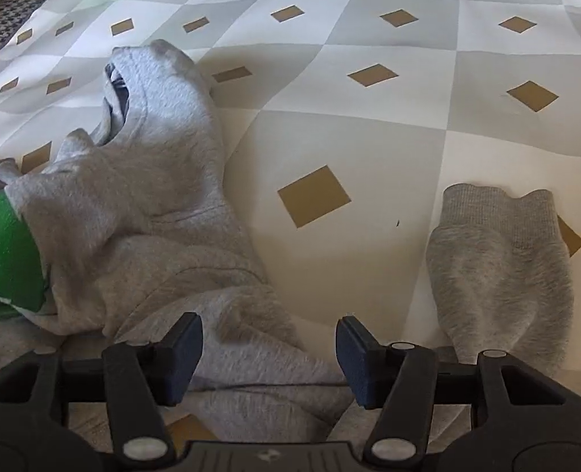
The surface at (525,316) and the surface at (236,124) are 11.5in apart.
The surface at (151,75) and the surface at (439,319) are 12.8in apart.
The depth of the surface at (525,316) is 8.5in.
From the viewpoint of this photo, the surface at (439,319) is 9.0in away.
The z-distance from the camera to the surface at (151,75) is 14.4in.
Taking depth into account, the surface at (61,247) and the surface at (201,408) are 4.7in apart.
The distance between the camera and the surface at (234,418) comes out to 7.7in.
